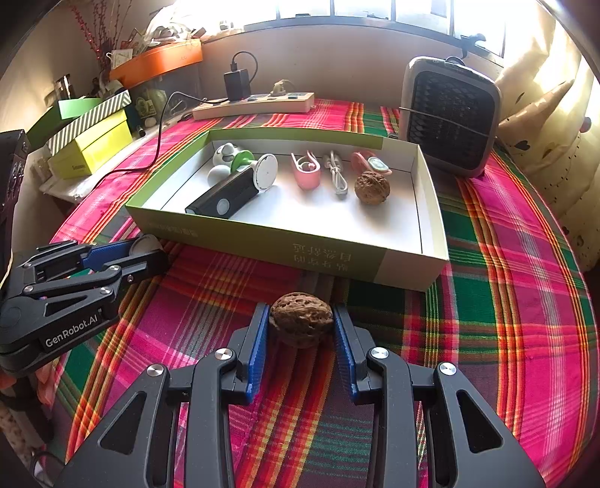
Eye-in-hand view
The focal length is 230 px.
For a 63 millimeters opening, is the brown walnut at <300, 317> narrow enough? (Y/N) -> Y
Figure out whether the pink clip at <307, 172> or the brown walnut at <300, 317> is nearer the camera. Answer in a sentence. -> Of the brown walnut at <300, 317> and the pink clip at <307, 172>, the shallower in depth is the brown walnut.
Which is nearer in depth, the green box at <401, 234> or the power strip at <290, 102>? Answer in a sentence. -> Of the green box at <401, 234> and the power strip at <290, 102>, the lower depth value goes to the green box.
